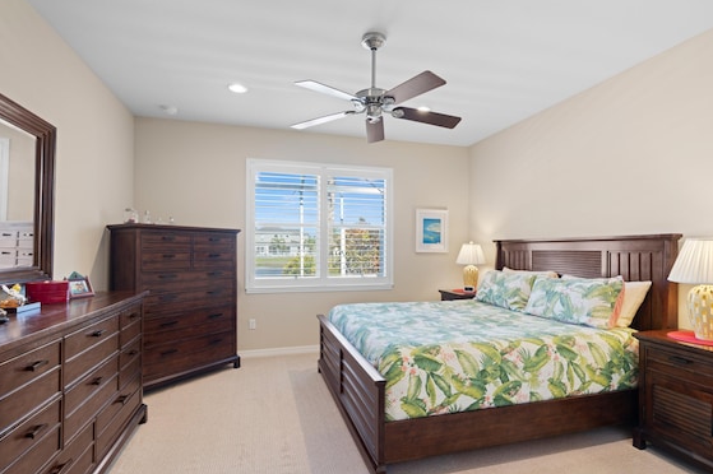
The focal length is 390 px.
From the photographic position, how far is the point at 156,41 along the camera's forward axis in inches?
112

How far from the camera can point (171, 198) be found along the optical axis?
452 centimetres

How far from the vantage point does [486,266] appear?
5.13 m

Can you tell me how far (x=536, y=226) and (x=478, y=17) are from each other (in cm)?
254

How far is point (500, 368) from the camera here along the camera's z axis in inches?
94.8

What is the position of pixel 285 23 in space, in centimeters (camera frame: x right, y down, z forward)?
(-47, -142, 259)

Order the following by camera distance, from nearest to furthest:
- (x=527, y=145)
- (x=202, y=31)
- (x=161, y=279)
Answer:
1. (x=202, y=31)
2. (x=161, y=279)
3. (x=527, y=145)

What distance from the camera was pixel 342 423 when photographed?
295 centimetres

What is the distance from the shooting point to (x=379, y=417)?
7.12 feet

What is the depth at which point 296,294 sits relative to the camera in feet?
16.0

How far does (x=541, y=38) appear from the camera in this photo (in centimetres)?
271

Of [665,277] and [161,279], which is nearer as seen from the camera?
[665,277]

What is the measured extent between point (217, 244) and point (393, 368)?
2.57 m

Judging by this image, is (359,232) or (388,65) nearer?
(388,65)

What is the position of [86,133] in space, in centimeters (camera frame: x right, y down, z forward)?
(-219, -84, 322)

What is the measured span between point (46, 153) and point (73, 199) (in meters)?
0.54

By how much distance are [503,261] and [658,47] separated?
2.63 meters

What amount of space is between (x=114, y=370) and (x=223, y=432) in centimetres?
89

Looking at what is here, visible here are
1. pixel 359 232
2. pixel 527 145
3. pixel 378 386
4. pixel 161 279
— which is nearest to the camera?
pixel 378 386

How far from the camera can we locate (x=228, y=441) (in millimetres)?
2706

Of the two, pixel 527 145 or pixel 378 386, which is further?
pixel 527 145

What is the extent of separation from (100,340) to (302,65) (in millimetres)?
2416

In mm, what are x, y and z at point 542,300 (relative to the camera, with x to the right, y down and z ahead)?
(1634, 553, 3351)
